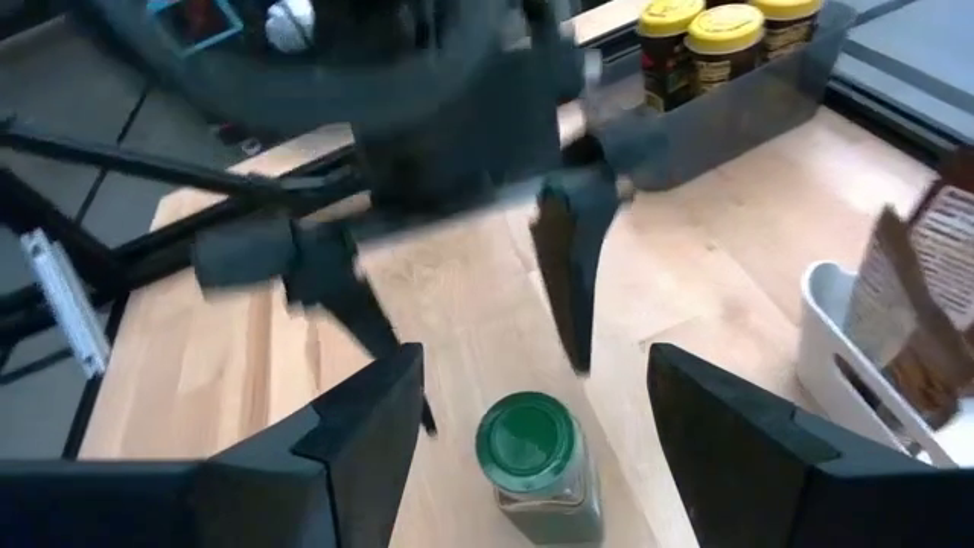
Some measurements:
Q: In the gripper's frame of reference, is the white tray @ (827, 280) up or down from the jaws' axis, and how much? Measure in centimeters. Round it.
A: down: 4
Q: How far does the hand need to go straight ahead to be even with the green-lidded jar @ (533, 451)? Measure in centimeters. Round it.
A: 7
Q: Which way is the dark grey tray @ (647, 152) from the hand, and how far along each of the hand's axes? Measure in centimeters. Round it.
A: right: 5 / up: 3 / forward: 10
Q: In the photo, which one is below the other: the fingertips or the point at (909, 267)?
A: the fingertips
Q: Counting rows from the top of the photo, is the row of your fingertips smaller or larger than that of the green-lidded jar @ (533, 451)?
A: smaller
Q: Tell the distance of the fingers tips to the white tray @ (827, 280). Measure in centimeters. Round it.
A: 22
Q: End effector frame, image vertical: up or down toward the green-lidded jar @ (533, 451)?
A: down
